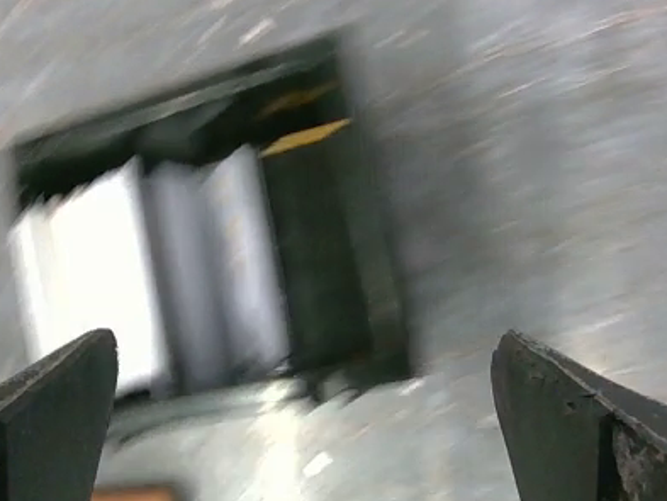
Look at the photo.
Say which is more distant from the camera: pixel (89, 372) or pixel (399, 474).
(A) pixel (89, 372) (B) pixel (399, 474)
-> (B)
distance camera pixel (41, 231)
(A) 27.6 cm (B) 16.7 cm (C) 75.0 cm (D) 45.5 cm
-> (A)
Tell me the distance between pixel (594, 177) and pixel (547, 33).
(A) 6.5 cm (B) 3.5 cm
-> (A)
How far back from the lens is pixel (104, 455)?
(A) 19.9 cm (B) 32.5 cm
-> (B)
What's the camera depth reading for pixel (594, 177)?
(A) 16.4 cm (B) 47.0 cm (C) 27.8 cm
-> (C)
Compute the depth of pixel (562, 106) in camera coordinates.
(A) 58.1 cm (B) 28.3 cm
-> (B)
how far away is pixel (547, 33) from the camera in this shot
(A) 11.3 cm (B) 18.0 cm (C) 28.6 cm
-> (C)
